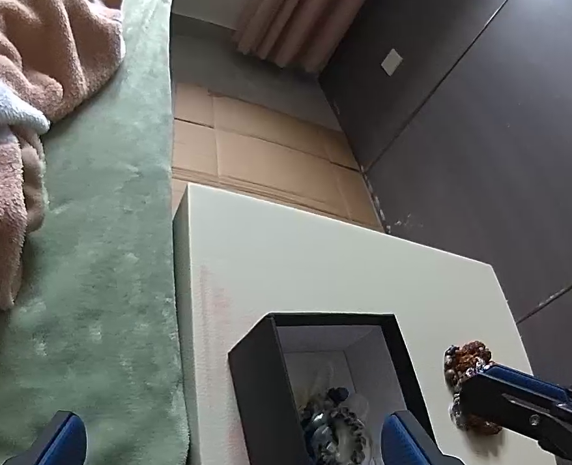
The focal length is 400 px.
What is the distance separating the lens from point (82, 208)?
0.877 ft

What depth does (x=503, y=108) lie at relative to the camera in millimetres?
934

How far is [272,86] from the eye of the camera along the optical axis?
1596mm

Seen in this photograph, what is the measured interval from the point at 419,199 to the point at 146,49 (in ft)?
3.007

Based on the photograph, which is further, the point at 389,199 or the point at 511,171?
the point at 389,199

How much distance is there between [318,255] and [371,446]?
0.561 feet

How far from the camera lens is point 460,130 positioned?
1.065 meters

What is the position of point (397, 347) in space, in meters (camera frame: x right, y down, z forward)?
(0.078, 0.076, 0.259)

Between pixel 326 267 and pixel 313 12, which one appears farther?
pixel 313 12

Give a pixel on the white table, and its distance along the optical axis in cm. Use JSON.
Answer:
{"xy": [294, 267], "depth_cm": 33.4}

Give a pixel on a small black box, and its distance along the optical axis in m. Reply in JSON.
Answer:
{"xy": [274, 372], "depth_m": 0.204}

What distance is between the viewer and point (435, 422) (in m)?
0.307

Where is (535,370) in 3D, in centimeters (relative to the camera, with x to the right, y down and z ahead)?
(56.5, 27.0, 72.6)

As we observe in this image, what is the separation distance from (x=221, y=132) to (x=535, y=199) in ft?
2.967

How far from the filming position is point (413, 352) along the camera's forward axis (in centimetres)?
34.6

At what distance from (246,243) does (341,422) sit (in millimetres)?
157

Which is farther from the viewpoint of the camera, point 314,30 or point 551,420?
point 314,30

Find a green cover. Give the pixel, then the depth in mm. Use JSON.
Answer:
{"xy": [98, 306], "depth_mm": 227}

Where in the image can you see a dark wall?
[554, 78]

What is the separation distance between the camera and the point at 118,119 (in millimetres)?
352

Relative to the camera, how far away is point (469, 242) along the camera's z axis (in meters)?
0.980
